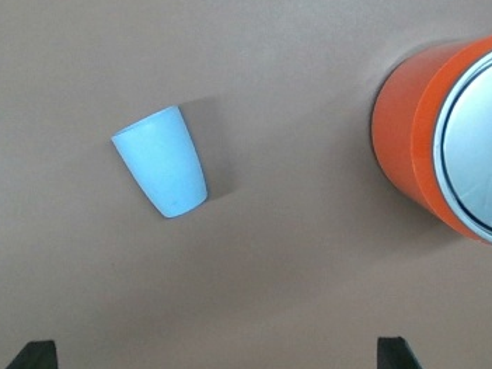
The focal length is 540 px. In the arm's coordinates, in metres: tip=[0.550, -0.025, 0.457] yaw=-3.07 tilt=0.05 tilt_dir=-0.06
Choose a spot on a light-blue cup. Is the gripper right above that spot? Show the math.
Light-blue cup: at (156, 146)
Where the gripper would land: (263, 157)
Error right in the picture: about -0.108 m
Error up in the picture: about 0.021 m
Picture right, in the arm's axes = (cos(yaw), sin(yaw)) = (cos(-3.07), sin(-3.07)) = (-0.997, -0.072)
Picture up, in the arm's axes = (-sin(yaw), cos(yaw)) = (0.072, -0.997)
Move = error right * picture right + error up * picture up = -0.108 * (-0.997, -0.072) + 0.021 * (0.072, -0.997) = (0.109, -0.013) m
New position = tip + move = (0.550, -0.025) + (0.109, -0.013) = (0.659, -0.038) m
Length of the move = sqrt(0.109^2 + (-0.013)^2) = 0.110 m
Lined up (within 0.02 m)? 0.110 >= 0.02, so no
